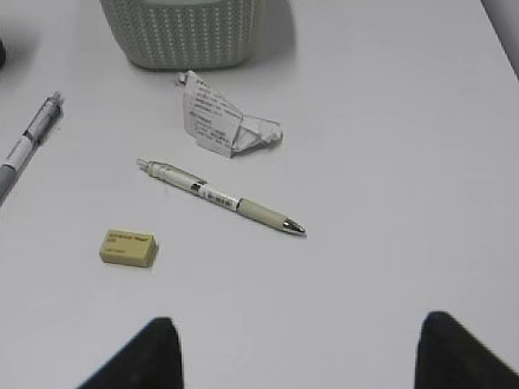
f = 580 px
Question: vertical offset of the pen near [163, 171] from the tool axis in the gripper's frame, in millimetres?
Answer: 65 millimetres down

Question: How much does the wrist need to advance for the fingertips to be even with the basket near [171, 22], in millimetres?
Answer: ~419 millimetres

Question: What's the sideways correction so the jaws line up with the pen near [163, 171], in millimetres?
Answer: 102 millimetres left

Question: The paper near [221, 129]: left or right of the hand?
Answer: left

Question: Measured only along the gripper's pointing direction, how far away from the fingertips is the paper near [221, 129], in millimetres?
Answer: ~358 millimetres

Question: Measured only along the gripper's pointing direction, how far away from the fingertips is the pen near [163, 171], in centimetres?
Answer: ~33.1 centimetres

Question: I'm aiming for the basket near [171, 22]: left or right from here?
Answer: left

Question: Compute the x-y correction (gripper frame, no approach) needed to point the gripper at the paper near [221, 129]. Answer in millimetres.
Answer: 59 millimetres left, 39 millimetres down

